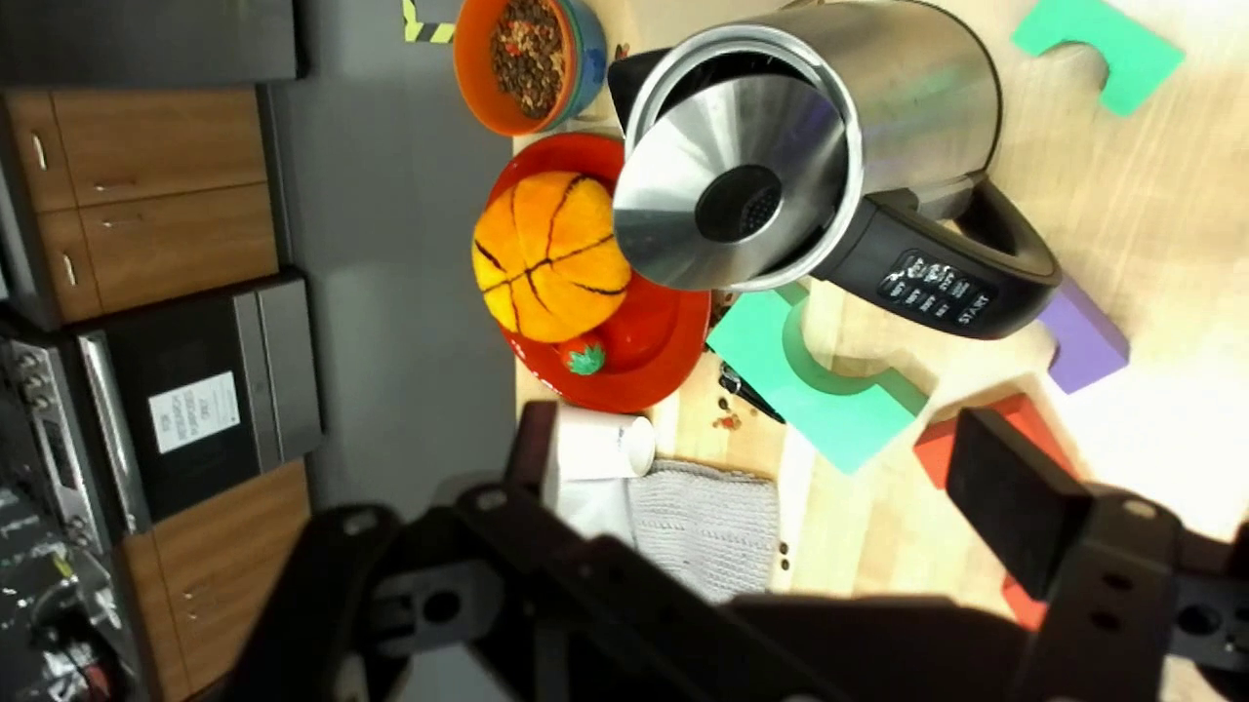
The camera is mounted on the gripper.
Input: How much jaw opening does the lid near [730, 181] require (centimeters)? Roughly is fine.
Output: About 10 centimeters.
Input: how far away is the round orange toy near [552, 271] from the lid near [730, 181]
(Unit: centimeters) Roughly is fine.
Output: About 29 centimeters.
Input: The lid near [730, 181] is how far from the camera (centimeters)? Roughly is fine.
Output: About 29 centimeters.
